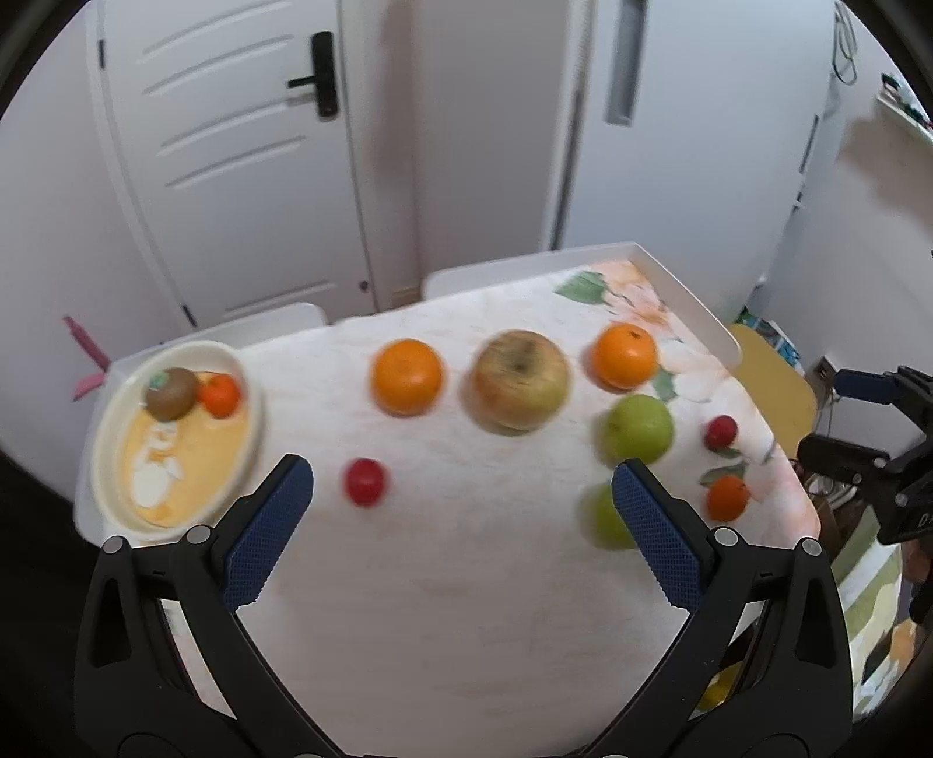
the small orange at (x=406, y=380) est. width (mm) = 54
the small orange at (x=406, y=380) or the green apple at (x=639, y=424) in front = green apple
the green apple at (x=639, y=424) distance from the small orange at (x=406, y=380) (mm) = 167
